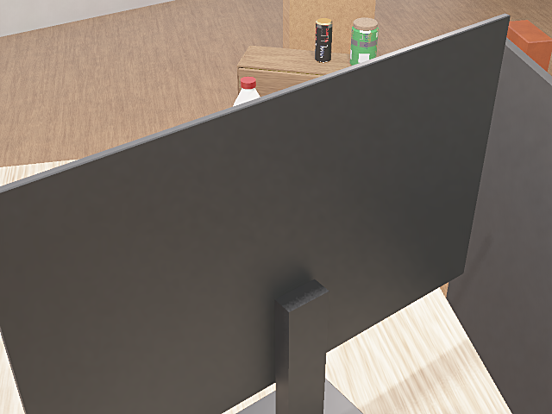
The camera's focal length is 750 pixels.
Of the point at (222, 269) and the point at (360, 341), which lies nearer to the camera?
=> The point at (222, 269).
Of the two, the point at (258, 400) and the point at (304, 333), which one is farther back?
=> The point at (258, 400).
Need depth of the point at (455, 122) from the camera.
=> 85.3 cm.
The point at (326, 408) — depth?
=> 101.7 cm.
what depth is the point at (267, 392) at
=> 105.3 cm.
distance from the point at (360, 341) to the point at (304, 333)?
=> 33.9 cm.
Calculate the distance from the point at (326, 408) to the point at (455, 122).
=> 42.7 cm.
